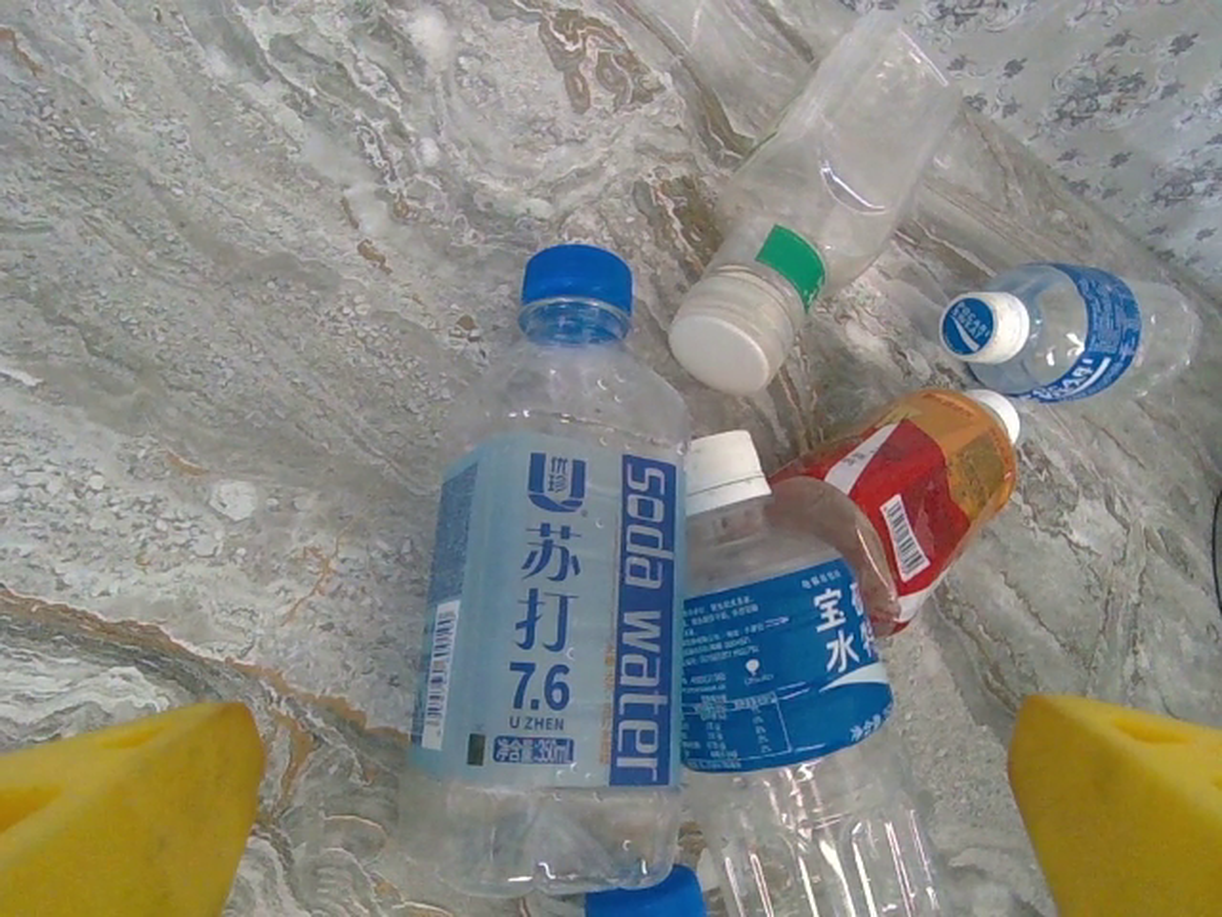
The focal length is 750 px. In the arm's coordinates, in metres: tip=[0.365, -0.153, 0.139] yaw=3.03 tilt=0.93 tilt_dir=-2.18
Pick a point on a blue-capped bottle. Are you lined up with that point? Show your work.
Blue-capped bottle: at (545, 726)
Going straight down, the gripper lands at: (413, 732)
Offset right in the image ~ 0.020 m
Offset up in the image ~ 0.001 m
Image right, in the arm's axes = (cos(yaw), sin(yaw)) = (cos(3.03), sin(3.03)) = (-0.994, 0.111)
Image up, in the arm's axes = (-sin(yaw), cos(yaw)) = (-0.111, -0.994)
Move = offset right * image right + offset up * image up = 0.020 * (-0.994, 0.111) + 0.001 * (-0.111, -0.994) = (-0.020, 0.001) m
New position = tip + move = (0.365, -0.153) + (-0.020, 0.001) = (0.345, -0.152) m
Distance to move = sqrt((-0.020)**2 + 0.001**2) = 0.02002 m
Lined up (within 0.02 m)? 0.02002 >= 0.02, so no
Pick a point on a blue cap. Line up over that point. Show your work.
Blue cap: at (587, 272)
Going straight down, the gripper lands at: (413, 732)
Offset right in the image ~ 0.033 m
Offset up in the image ~ 0.119 m
Image right, in the arm's axes = (cos(yaw), sin(yaw)) = (cos(3.03), sin(3.03)) = (-0.994, 0.111)
Image up, in the arm's axes = (-sin(yaw), cos(yaw)) = (-0.111, -0.994)
Move = offset right * image right + offset up * image up = 0.033 * (-0.994, 0.111) + 0.119 * (-0.111, -0.994) = (-0.046, -0.115) m
New position = tip + move = (0.365, -0.153) + (-0.046, -0.115) = (0.319, -0.268) m
Distance to move = sqrt((-0.046)**2 + (-0.115)**2) = 0.124 m
Lined up already (within 0.02 m)? 0.124 >= 0.02, so no
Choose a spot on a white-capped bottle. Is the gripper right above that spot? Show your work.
White-capped bottle: at (1054, 333)
Going straight down, the gripper lands at: (413, 732)
Offset right in the image ~ 0.256 m
Offset up in the image ~ 0.159 m
Image right, in the arm's axes = (cos(yaw), sin(yaw)) = (cos(3.03), sin(3.03)) = (-0.994, 0.111)
Image up, in the arm's axes = (-sin(yaw), cos(yaw)) = (-0.111, -0.994)
Move = offset right * image right + offset up * image up = 0.256 * (-0.994, 0.111) + 0.159 * (-0.111, -0.994) = (-0.272, -0.130) m
New position = tip + move = (0.365, -0.153) + (-0.272, -0.130) = (0.093, -0.283) m
Distance to move = sqrt((-0.272)**2 + (-0.130)**2) = 0.301 m
Lined up (within 0.02 m)? 0.301 >= 0.02, so no
